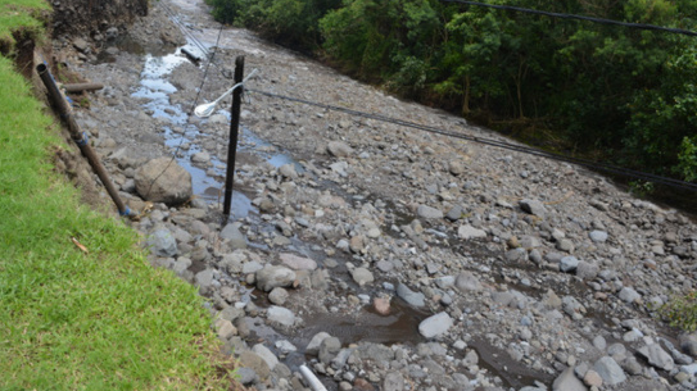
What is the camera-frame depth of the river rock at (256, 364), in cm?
455.1
